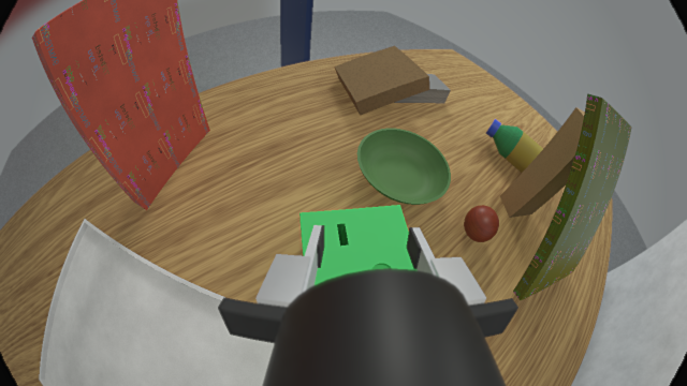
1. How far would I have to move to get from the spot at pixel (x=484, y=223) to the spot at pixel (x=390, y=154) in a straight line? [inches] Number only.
5.4
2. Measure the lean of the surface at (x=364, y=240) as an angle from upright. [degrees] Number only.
90
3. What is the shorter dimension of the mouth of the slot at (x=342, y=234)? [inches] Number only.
0.2
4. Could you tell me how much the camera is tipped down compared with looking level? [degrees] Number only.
55
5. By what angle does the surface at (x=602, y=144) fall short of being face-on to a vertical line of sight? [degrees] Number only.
60
